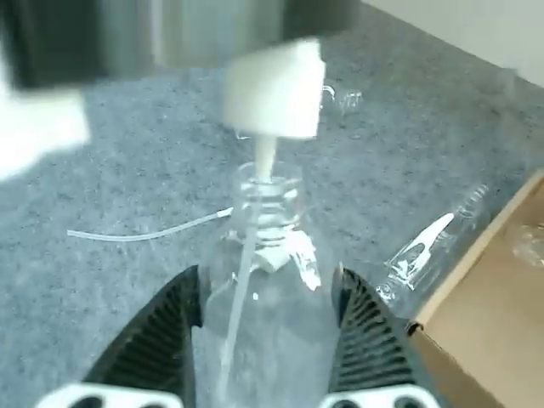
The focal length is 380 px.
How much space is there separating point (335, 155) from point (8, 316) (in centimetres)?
24.5

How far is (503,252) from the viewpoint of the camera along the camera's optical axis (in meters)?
0.257

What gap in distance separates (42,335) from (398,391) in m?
0.212

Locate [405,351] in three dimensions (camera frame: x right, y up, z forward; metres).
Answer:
(0.028, -0.034, 0.088)

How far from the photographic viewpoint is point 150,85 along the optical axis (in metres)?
0.372

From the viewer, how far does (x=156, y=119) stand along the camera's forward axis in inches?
13.33

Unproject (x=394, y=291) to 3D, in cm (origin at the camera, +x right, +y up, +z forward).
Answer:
(7.0, -5.4, 23.7)

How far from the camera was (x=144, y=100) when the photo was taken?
0.356m

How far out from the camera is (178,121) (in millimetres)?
338

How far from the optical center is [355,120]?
34.3 centimetres

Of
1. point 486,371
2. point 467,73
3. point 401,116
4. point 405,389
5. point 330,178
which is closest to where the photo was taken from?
point 405,389

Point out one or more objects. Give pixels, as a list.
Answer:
- clear bottle [263, 288]

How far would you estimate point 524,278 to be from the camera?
0.245 m

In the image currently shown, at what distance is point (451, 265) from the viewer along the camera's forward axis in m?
0.250

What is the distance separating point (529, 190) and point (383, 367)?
209 mm

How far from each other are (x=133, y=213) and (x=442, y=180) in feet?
0.762

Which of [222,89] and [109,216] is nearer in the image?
[109,216]

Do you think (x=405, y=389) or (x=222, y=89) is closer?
(x=405, y=389)
